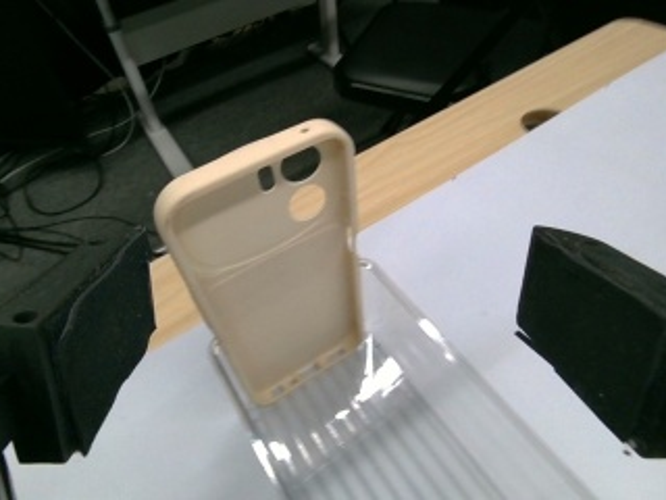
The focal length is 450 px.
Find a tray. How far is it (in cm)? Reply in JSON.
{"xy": [408, 428], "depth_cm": 25.9}
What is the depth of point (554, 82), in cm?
49.1
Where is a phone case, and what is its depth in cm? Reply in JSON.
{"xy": [269, 282], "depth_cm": 21.7}
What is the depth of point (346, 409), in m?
0.269
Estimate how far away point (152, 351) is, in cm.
31.1
